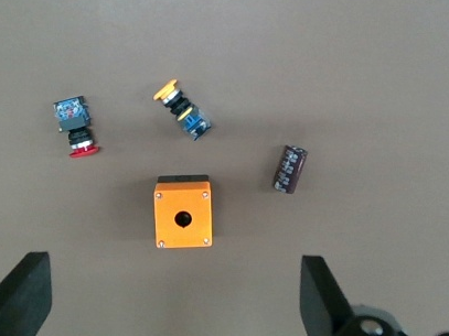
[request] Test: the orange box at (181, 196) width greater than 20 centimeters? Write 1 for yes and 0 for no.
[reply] 0
